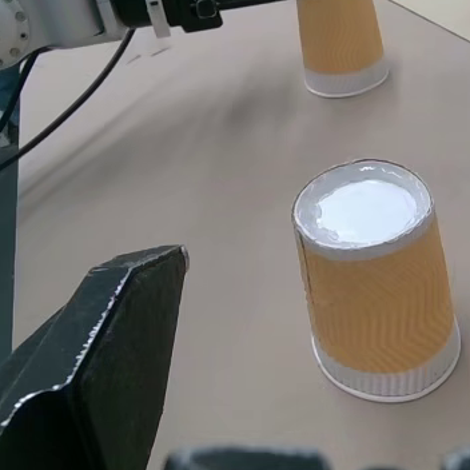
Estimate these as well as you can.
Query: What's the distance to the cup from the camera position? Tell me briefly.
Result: Somewhere near 19.2 cm.
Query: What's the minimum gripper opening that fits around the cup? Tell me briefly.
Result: I'd estimate 5.7 cm.
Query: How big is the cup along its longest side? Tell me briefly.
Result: It's about 10.4 cm long.
